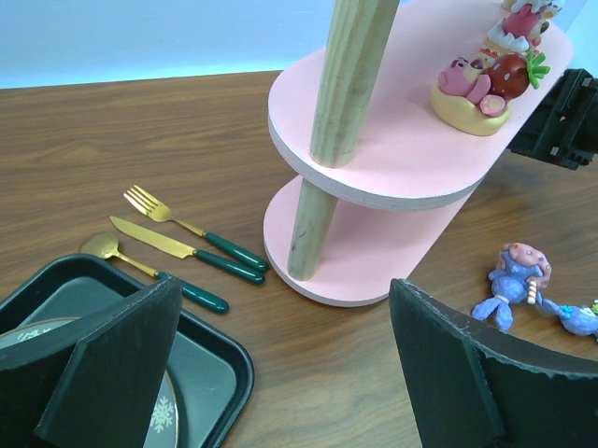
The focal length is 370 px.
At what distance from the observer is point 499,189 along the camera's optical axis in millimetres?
523

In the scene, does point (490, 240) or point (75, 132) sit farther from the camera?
point (75, 132)

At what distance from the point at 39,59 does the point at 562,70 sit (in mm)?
675

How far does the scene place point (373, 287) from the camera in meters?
0.38

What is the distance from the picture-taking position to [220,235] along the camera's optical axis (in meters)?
0.42

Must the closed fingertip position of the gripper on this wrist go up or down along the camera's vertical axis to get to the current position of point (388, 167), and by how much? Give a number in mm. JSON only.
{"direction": "up", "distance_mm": 65}

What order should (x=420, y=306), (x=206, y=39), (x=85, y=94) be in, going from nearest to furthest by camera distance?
(x=420, y=306), (x=85, y=94), (x=206, y=39)

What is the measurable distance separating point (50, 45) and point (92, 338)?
0.62 m

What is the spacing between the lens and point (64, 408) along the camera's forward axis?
0.242ft

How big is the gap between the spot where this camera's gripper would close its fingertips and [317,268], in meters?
0.22

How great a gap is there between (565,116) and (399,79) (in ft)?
0.81

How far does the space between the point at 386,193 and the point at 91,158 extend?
0.42 metres

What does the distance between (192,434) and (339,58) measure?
0.31 m

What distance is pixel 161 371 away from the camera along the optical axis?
126 mm

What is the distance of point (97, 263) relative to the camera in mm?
362

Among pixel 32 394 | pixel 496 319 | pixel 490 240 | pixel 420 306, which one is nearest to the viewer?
pixel 32 394

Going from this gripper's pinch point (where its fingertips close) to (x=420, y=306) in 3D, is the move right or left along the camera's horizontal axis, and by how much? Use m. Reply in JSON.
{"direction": "right", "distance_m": 0.044}

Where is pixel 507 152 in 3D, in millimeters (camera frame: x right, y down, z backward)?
(323, -119, -576)

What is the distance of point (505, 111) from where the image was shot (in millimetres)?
266

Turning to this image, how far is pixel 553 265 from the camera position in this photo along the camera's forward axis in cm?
45.5

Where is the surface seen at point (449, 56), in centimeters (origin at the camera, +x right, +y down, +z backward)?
(13.7, -16.2, -34.3)

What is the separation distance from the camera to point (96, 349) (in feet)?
0.28

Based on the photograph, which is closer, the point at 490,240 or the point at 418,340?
the point at 418,340

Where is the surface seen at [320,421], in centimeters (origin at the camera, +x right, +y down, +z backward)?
(1.4, 17.4, -32.4)

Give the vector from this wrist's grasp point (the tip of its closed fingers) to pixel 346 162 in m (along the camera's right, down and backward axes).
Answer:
(0.035, -0.067, -0.093)

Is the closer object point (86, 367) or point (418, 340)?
point (86, 367)

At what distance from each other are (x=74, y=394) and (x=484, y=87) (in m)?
0.28
